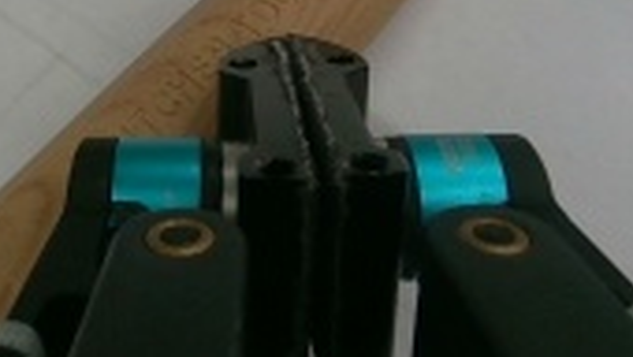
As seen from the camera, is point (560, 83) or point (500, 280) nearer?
point (500, 280)

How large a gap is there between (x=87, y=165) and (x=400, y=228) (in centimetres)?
3.1

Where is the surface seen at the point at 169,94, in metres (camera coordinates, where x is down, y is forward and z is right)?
(-0.010, 0.098, -0.018)

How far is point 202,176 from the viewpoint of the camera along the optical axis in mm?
79

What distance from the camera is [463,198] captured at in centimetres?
8.1

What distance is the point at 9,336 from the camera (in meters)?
0.063

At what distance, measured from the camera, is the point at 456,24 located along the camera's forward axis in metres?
0.129

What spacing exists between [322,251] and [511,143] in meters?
0.023

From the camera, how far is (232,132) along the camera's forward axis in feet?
0.314

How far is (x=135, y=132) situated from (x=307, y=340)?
0.033 meters

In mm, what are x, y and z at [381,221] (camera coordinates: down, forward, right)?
(4, 77, 6)

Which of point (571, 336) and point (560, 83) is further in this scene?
point (560, 83)

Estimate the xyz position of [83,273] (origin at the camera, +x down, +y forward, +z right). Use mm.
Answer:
(8, 70, -20)

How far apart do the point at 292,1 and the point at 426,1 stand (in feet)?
0.106

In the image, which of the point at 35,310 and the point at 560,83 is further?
the point at 560,83

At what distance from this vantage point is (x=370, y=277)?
79mm

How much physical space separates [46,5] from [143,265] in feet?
0.257

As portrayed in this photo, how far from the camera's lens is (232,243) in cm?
6.6

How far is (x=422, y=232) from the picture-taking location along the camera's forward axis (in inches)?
2.89

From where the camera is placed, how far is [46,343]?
0.066 m

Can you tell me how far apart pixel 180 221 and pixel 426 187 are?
2.5 cm
